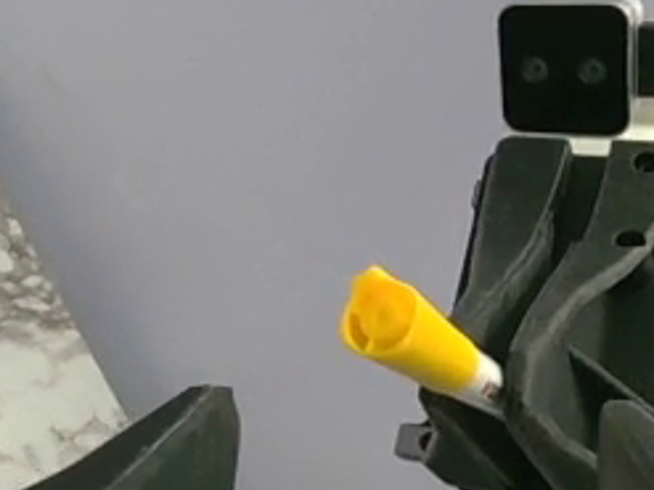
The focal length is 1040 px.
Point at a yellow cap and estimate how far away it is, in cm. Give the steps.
Pixel: (411, 335)
Edge pixels: (394, 368), (428, 299)
Span in the image = √((428 - 394)² + (368 - 299)²) = 77 px
True span ≈ 1.1 cm
Depth = focal length · true span / span in the image = 1040 · 1.1 / 77 = 14.9 cm
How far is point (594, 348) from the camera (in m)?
0.259
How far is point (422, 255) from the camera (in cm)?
82.9
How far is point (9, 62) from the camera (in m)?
0.882
